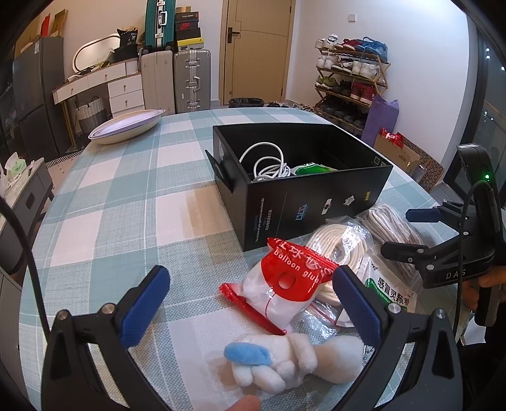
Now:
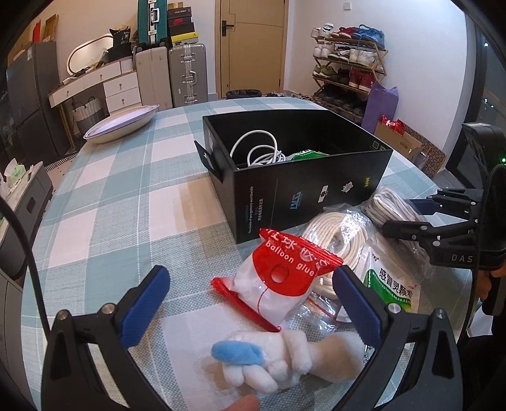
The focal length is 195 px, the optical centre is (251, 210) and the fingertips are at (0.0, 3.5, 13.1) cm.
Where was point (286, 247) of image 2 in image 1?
[293, 256]
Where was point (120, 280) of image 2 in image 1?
[126, 283]
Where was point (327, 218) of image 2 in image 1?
[330, 230]
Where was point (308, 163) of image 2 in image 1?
[315, 178]
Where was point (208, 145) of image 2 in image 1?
[218, 155]
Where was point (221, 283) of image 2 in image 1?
[229, 289]
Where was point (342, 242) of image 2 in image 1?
[343, 252]
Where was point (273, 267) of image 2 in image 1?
[280, 274]
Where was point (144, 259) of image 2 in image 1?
[151, 263]
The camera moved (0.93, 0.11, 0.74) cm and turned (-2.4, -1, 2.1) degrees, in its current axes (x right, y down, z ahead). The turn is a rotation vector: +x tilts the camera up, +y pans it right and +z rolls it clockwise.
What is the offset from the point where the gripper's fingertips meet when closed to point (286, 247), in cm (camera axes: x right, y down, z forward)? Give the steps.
In image 1: (293, 256)
Lens distortion: small
With the camera's turn undone = (293, 256) rotated by (2.4, 1, -2.1) degrees = (298, 246)
Disparity in x = 298 - 286 = 12 px
Pixels from centre = 298 - 251 = 47 px
Depth = (focal length * move right - pixels from centre * move ahead) / disparity = (195 * 0.93 - 47 * 0.74) / 12 = (181.35 - 34.78) / 12 = 146.57 / 12 = 12.2 cm
Right of the camera = (x - centre x) * depth / focal length = (286 - 251) * 12.2 / 195 = 2.2 cm
Down from the camera = (y - centre y) * depth / focal length = (247 - 210) * 12.2 / 195 = 2.3 cm
From the fingertips = (right, down, depth) - fingertips = (2.2, 2.3, 12.2) - (0.0, 3.5, 13.1) = (2.2, -1.2, -0.9) cm
If I closed now, would that point be between the fingertips? maybe
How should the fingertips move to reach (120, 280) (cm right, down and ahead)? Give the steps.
In image 1: (126, 283)
Lens distortion: too large to triangulate
Depth by eye ~ 12.9 cm
Right of the camera ~ -11.1 cm
Down from the camera ~ 6.0 cm
From the fingertips = (right, down, depth) - fingertips = (-11.1, 6.0, 12.9) - (0.0, 3.5, 13.1) = (-11.1, 2.5, -0.2) cm
If I closed now, would that point be between the fingertips? no
